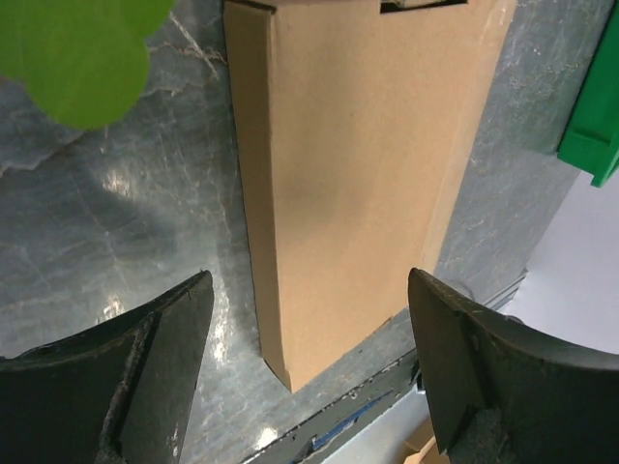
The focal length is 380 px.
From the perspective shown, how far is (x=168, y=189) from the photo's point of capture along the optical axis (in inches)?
5.53

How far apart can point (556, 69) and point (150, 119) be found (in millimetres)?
362

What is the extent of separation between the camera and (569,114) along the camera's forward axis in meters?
0.430

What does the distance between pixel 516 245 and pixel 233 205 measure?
54.7 centimetres

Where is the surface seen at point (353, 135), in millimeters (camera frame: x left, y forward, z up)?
(-14, 145, 37)

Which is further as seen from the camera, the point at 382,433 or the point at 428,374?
the point at 382,433

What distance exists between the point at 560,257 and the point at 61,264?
32.16 inches

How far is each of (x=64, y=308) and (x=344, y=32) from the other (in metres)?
0.136

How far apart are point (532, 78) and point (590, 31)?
9.9 centimetres

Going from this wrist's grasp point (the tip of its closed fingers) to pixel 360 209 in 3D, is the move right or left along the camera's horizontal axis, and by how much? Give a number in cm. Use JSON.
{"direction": "right", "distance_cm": 2.3}

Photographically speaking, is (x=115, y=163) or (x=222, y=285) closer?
(x=115, y=163)

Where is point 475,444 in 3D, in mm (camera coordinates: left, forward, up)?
(-38, 89, -50)

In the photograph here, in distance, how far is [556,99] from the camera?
37.7 cm

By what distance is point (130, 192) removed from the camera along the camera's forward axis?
13.1 cm

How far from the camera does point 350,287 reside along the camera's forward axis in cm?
20.5

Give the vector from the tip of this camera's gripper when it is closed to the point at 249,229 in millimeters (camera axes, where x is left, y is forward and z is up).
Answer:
(27, 21, 21)

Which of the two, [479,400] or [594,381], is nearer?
[594,381]

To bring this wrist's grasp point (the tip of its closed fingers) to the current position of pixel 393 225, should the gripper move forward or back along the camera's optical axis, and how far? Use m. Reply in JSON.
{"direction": "forward", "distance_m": 0.051}

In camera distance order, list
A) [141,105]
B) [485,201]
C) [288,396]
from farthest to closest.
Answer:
[485,201] > [288,396] > [141,105]

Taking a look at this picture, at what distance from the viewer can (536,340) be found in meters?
0.081

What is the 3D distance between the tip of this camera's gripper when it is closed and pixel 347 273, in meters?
0.050

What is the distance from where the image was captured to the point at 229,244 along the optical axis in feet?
0.573

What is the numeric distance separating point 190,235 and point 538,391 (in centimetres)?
13.2

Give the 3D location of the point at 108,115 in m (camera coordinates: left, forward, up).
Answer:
(0.035, 0.064, 0.020)

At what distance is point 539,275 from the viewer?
29.98 inches

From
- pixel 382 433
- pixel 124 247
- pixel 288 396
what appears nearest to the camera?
pixel 124 247

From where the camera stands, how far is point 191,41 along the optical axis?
120 millimetres
